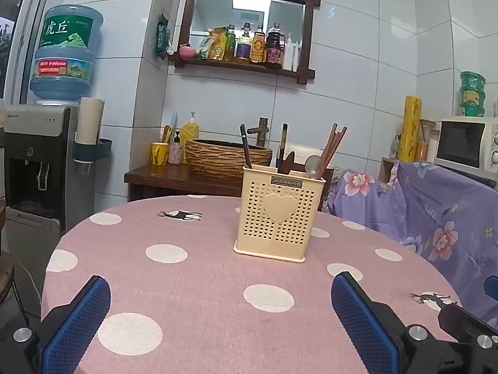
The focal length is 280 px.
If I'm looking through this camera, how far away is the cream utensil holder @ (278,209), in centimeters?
46.4 cm from the camera.
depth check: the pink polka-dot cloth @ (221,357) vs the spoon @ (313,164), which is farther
That would be the spoon.
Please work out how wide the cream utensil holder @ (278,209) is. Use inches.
Maybe 5.1 in.
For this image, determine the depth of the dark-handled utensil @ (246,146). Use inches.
Roughly 20.1 in from the viewpoint.
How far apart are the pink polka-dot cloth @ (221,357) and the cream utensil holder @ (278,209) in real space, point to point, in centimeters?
~27.7 cm
